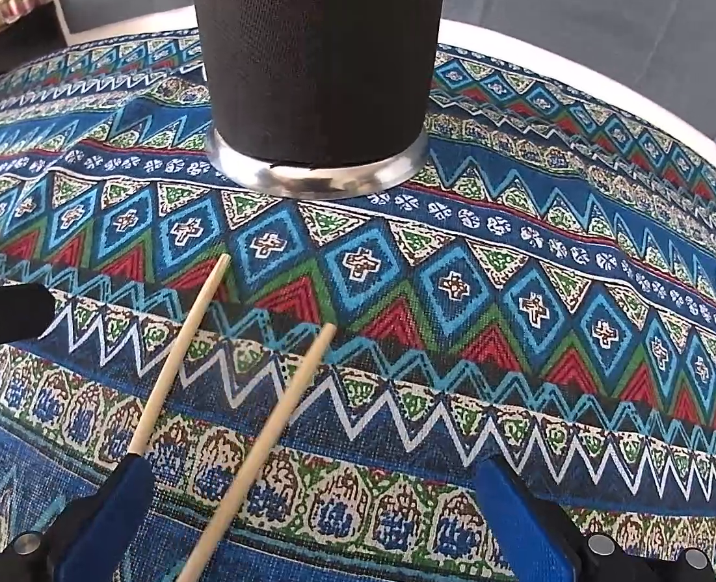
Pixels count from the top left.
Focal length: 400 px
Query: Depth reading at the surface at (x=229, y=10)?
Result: 11.8 cm
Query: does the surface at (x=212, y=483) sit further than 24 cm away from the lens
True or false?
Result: false
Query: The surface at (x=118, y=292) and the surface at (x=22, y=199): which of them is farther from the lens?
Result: the surface at (x=22, y=199)
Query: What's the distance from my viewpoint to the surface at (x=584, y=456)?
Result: 11.8 cm
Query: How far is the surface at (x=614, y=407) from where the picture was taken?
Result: 13.1 cm
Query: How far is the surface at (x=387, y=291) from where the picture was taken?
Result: 15.0 cm
